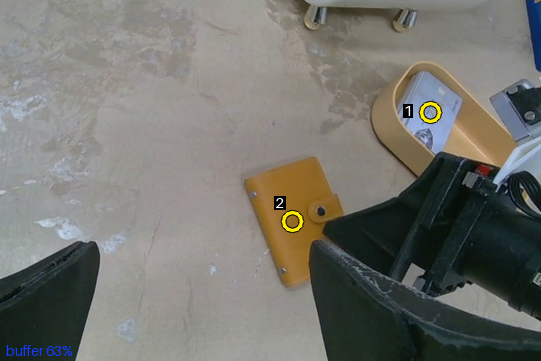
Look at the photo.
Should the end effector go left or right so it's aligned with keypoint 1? right
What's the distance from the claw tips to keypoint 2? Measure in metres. 0.216
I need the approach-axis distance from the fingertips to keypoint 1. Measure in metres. 0.249
